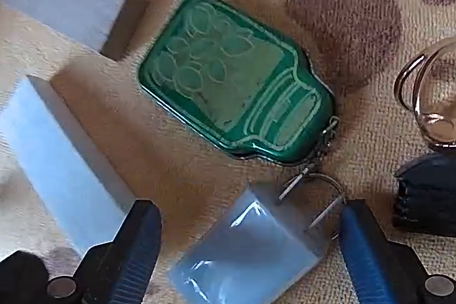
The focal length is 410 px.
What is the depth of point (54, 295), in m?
0.07
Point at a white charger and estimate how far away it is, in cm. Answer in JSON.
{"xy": [251, 262], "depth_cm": 11.3}
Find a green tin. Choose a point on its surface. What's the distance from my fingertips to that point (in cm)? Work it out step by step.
Where the fingertips would meet: pixel (256, 215), depth ≈ 12.9 cm
Green tin: pixel (234, 78), depth ≈ 12.6 cm
Forward = object depth - fingertip depth = 12.6 - 12.9 = -0.3 cm
Right of the fingertips ≈ -0.7 cm
Down from the fingertips ≈ -4.4 cm
Straight-line distance = sqrt(forward^2 + right^2 + down^2) = sqrt((-0.3)^2 + (-0.7)^2 + (-4.4)^2) = 4.5 cm
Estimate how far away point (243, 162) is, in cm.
14.0
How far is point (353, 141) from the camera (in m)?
0.13
